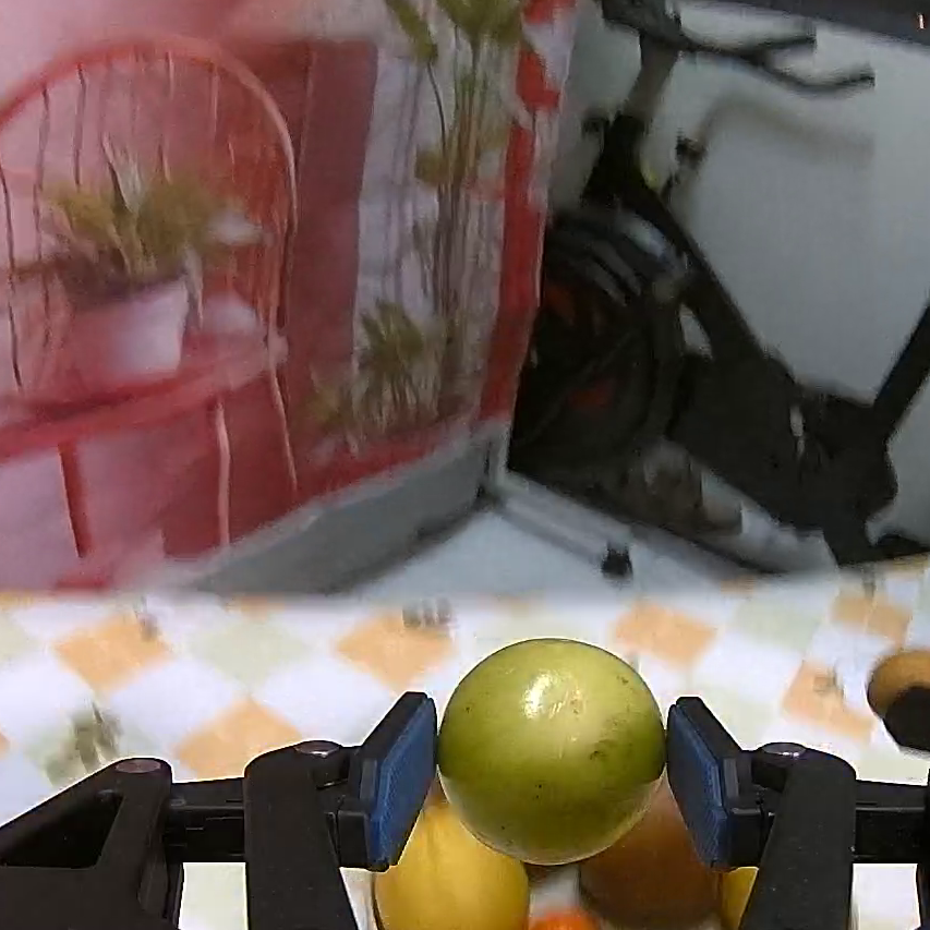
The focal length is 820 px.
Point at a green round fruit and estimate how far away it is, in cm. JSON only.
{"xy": [554, 739], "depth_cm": 14.4}
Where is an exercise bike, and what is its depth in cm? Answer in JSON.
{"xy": [645, 355], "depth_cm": 134.5}
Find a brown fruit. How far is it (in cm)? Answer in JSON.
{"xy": [645, 882], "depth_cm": 28.6}
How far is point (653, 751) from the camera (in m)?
0.152
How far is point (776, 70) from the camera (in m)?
1.227
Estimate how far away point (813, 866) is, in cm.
7.4
